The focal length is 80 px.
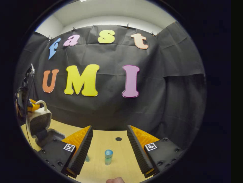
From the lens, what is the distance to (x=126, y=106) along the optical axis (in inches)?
30.24

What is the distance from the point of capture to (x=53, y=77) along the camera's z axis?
675 millimetres

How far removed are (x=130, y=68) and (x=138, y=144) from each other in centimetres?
75.6

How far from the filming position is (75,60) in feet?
2.318

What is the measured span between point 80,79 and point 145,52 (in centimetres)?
75.1

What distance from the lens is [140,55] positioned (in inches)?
30.95

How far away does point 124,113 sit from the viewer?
765mm

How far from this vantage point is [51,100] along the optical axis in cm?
67.4

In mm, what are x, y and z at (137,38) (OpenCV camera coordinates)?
(214, -707, 796)

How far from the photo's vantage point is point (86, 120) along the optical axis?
718 millimetres

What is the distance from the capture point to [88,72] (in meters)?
0.711

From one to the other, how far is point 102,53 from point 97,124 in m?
0.808

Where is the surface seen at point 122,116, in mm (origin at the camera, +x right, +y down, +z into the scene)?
(16, 261, 763)

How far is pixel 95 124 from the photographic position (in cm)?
73.1

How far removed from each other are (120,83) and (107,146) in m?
0.610

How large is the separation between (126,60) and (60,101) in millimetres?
830

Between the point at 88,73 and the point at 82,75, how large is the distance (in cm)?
6.3

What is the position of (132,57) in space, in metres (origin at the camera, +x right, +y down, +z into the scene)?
(0.122, -0.391, 0.777)
